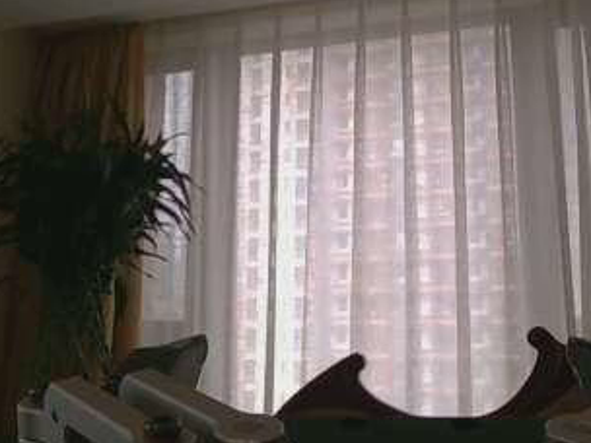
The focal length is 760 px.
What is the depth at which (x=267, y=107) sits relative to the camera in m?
3.17

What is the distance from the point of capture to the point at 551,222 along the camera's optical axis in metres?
2.68

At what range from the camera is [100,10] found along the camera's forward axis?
312.9 centimetres

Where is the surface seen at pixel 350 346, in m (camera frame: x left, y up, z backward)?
(-0.213, -0.468, -2.889)

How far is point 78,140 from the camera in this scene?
2485mm

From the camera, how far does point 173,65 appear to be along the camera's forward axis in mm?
3385

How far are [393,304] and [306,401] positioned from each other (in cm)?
68.2

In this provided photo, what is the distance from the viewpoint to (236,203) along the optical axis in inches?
124.69

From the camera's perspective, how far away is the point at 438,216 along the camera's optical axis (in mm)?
2835

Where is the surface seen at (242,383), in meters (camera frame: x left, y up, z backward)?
(0.203, -0.632, -3.046)

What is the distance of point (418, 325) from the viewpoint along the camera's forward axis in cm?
281.3

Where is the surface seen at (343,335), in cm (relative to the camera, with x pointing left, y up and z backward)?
(-18.5, -42.8, -291.6)

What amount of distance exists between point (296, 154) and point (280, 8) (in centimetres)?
64.8

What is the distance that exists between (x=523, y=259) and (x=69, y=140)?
161.7 centimetres

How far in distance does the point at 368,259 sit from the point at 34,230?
46.95 inches

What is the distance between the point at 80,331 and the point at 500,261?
4.794 feet

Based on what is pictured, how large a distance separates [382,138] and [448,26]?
0.51 m

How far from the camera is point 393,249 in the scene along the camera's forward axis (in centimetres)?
288.5
